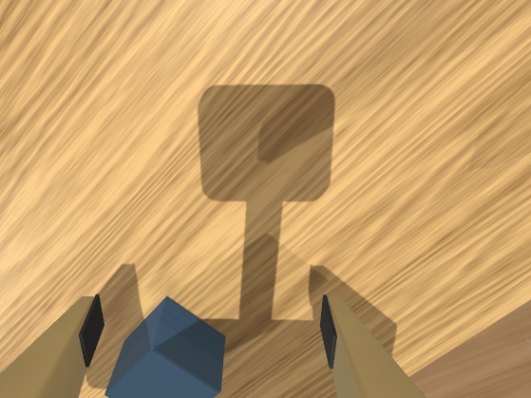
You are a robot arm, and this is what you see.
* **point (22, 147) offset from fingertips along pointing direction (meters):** 0.05
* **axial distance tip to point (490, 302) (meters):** 0.04
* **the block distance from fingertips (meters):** 0.04
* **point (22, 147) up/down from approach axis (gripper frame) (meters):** up 0.04
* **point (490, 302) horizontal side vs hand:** right
